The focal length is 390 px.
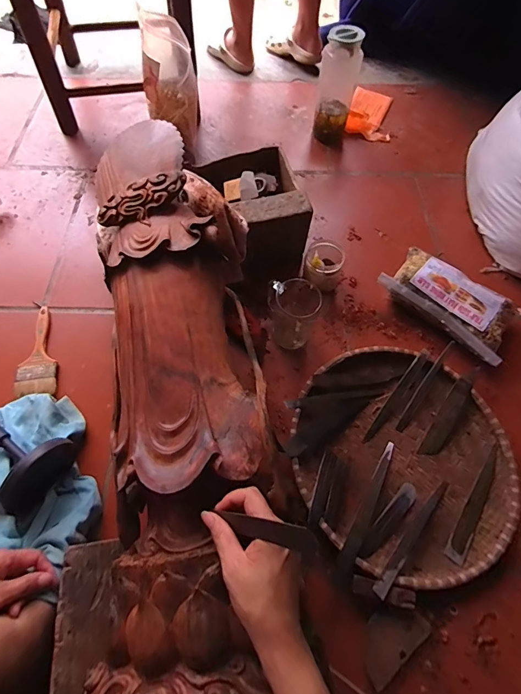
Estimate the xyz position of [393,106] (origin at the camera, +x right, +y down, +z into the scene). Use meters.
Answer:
(0.382, -0.698, 1.042)

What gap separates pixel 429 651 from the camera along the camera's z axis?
22.10 inches

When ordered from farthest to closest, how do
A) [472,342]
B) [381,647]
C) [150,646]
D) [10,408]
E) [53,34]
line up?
[53,34]
[472,342]
[10,408]
[381,647]
[150,646]

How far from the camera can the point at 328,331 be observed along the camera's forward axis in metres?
0.738

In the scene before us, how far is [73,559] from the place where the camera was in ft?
1.686

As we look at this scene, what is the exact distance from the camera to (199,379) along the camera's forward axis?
485 mm

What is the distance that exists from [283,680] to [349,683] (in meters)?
0.290

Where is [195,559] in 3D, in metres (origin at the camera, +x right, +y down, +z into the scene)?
(-0.065, 0.200, 0.401)

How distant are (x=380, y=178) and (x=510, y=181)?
10.83 inches

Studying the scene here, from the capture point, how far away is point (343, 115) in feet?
3.047

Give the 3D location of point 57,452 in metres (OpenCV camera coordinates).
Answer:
(-0.312, 0.154, 0.601)

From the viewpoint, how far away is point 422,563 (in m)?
0.596

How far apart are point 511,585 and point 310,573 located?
0.900 ft

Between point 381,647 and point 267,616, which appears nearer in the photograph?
point 267,616

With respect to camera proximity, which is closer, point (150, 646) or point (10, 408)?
point (150, 646)

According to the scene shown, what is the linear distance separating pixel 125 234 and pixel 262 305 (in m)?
0.303

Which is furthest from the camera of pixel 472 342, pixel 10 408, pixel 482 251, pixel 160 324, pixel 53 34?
pixel 53 34

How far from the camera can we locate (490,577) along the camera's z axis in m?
0.587

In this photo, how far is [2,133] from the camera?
928mm

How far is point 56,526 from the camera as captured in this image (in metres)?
0.542

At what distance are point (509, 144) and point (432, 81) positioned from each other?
536 millimetres

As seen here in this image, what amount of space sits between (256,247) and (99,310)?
33.3 centimetres
